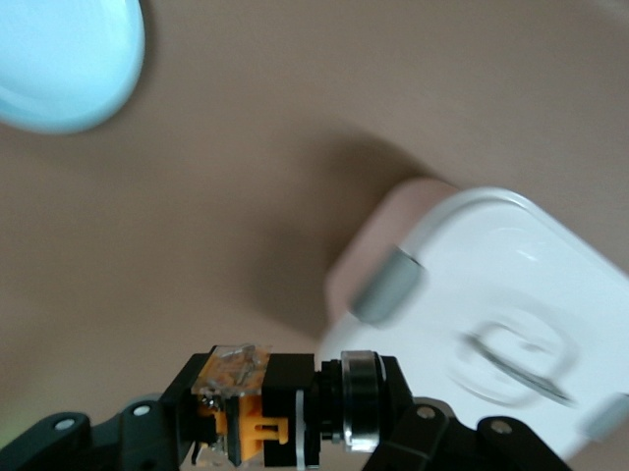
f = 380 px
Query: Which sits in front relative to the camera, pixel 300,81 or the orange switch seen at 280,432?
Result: the orange switch seen at 280,432
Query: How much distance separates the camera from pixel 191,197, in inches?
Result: 16.0 inches
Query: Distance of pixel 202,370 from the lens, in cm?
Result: 13.5 centimeters
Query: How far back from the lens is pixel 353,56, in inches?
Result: 14.7 inches
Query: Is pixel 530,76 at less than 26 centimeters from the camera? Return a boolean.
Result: false
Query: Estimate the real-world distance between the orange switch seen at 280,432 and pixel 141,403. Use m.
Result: 0.043 meters
